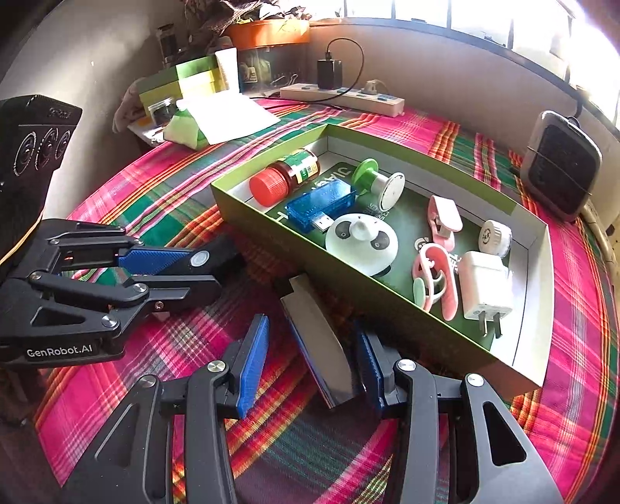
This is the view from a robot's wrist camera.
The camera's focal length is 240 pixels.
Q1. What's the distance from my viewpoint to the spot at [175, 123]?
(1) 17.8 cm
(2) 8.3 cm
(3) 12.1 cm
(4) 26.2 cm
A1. 4

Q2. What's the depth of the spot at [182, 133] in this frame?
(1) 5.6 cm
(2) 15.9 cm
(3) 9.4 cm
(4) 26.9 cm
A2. 4

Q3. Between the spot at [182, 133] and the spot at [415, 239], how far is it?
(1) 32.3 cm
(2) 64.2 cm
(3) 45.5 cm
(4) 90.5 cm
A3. 1

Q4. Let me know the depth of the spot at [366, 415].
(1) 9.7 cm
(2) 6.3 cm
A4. 1

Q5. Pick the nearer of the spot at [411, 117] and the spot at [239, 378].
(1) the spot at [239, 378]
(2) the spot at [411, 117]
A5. 1

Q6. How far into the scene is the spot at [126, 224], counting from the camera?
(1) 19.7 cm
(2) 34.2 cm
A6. 1

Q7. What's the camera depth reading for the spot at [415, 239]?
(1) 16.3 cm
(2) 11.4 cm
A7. 1

